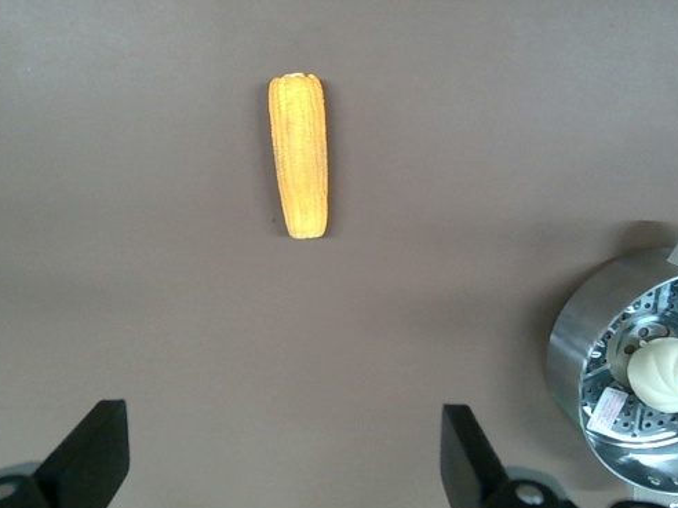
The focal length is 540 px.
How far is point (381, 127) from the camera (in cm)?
52.5
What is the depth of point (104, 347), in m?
0.571
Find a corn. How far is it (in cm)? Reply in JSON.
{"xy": [295, 92], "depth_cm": 47.5}
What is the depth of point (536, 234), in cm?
55.2
